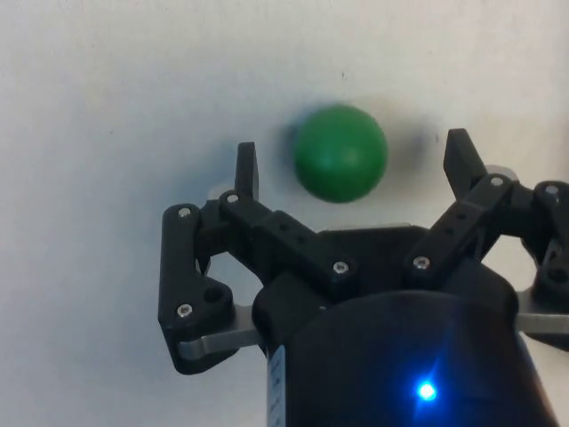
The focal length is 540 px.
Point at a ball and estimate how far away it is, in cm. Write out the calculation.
Position in the image: (340, 154)
Edges: (327, 105), (352, 201)
Span in the image = √((352 − 327)² + (201 − 105)²) = 99 px
True span ≈ 4.5 cm
Distance from the camera = focal length × true span ÷ span in the image = 540 × 4.5 ÷ 99 = 24.5 cm
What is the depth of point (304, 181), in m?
0.240
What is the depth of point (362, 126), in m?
0.227
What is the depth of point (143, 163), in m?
0.276
